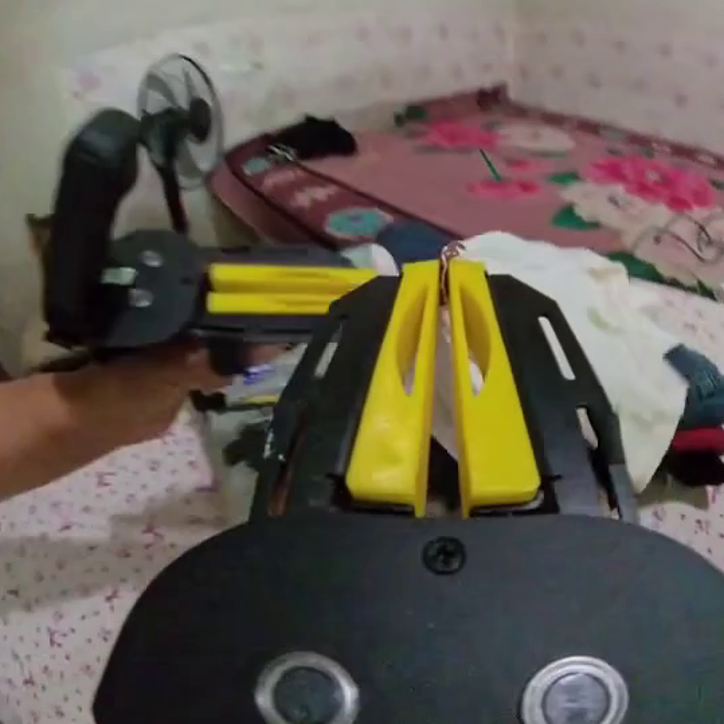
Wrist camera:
Input: How far is the spot at pixel [198, 89] from me, looking through this camera?
A: 223.2 centimetres
B: 351.6 centimetres
C: 141.7 centimetres
D: 89.9 centimetres
Output: D
Input: Give me the depth of the spot at pixel [490, 478].
A: 3.4 centimetres
B: 6.5 centimetres
Output: B
Input: Which one's nearer, the spot at pixel [366, 184] or the spot at pixel [152, 470]?
A: the spot at pixel [366, 184]
B: the spot at pixel [152, 470]
Output: B
